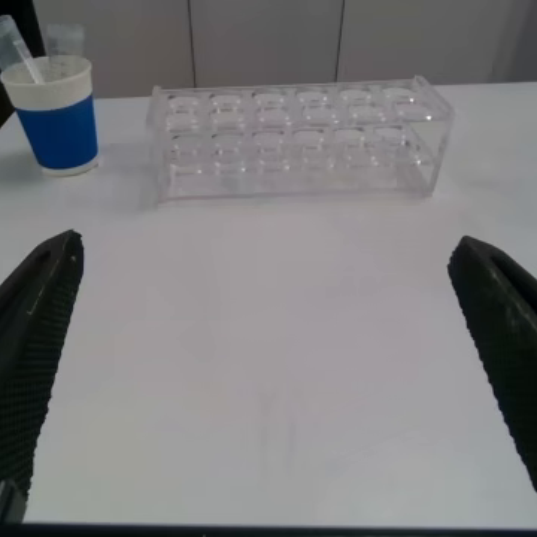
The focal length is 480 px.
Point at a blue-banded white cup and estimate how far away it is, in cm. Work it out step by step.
Pixel: (52, 103)
Edge pixels: (44, 59), (54, 175)
Span in the image = √((54 − 44)² + (175 − 59)²) = 116 px
Actual span ≈ 10.5 cm
Distance from the camera = focal length × actual span ÷ span in the image = 480 × 10.5 ÷ 116 = 43.4 cm
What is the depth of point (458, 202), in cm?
40.1
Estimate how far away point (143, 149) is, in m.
0.494
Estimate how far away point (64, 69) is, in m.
0.425
